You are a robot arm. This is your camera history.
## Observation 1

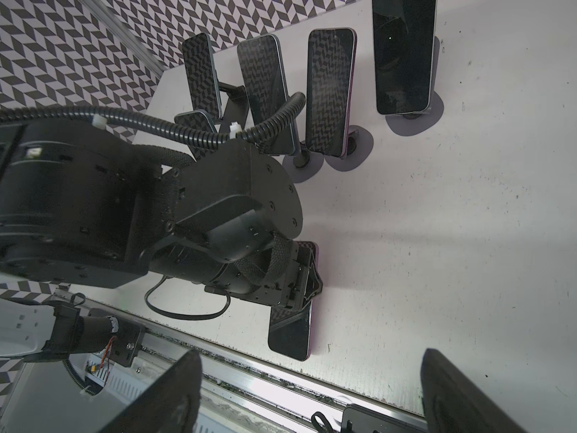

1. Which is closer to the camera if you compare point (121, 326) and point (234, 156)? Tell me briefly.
Looks like point (234, 156).
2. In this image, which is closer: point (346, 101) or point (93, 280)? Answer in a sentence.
It's point (93, 280).
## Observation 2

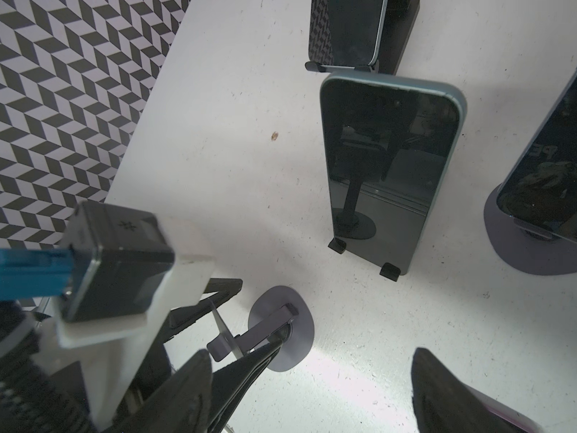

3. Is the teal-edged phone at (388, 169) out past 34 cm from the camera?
No
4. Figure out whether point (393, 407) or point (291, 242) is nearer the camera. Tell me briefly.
Point (393, 407), it seems.
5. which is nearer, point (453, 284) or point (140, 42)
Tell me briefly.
Point (453, 284), I think.
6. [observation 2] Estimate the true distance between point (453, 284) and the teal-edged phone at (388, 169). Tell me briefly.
Approximately 13.9 cm.
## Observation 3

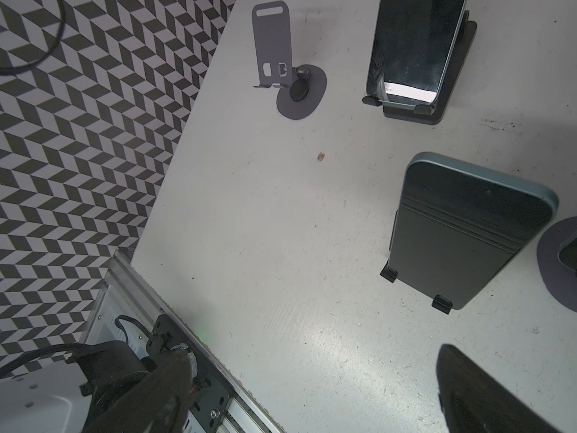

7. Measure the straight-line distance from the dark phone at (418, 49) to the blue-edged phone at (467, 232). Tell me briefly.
~16.4 cm
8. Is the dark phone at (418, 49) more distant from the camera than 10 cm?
Yes
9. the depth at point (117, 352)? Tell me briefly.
About 29.7 cm.
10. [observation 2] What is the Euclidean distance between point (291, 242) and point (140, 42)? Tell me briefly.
47.9 cm or so.
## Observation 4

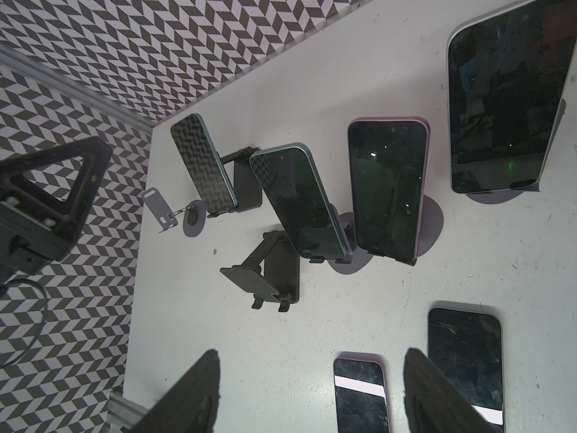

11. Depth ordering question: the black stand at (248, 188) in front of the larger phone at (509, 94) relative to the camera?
No
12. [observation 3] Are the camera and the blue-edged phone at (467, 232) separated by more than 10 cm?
Yes
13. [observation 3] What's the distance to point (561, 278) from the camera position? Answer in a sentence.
That's 19.6 cm.
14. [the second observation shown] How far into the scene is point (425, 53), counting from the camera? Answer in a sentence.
It's about 26.3 cm away.
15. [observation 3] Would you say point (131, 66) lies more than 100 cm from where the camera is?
No
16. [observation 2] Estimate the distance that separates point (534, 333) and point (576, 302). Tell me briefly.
Approximately 3.7 cm.
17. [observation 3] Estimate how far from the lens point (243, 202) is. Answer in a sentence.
I'd say 39.7 cm.
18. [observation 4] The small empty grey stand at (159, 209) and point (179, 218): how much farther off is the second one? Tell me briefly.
Close to 11.3 cm.
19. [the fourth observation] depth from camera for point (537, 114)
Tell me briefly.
Estimated at 17.3 cm.
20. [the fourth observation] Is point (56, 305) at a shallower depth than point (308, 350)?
No
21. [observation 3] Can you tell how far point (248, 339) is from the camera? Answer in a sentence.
The camera is 34.4 cm from point (248, 339).
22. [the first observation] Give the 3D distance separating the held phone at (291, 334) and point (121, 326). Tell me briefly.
About 38.6 cm, straight-line.
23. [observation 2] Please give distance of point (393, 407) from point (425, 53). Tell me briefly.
About 34.0 cm, straight-line.
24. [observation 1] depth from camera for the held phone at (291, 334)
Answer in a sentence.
The depth is 32.3 cm.
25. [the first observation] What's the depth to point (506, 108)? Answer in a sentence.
That's 31.3 cm.
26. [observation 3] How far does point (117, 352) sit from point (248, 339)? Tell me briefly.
approx 15.6 cm
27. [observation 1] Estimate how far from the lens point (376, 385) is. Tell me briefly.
Looks like 27.4 cm.
